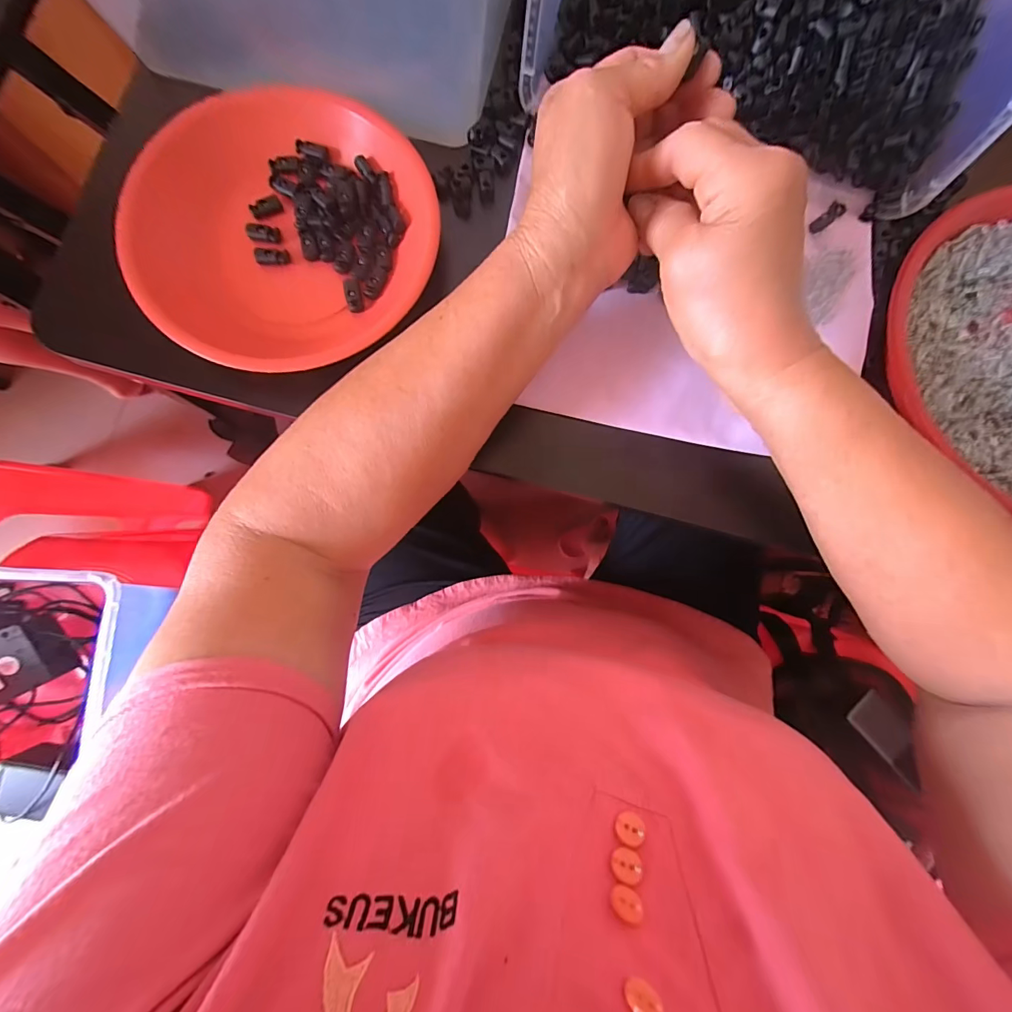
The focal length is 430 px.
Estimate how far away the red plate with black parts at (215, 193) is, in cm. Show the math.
Edge pixels: (113, 229), (440, 229)
True size ≈ 21.6 cm
Size in the image = 440 - 113 = 327 px
Depth = focal length * true size / size in the image = 430 * 21.6 / 327 = 28.4 cm
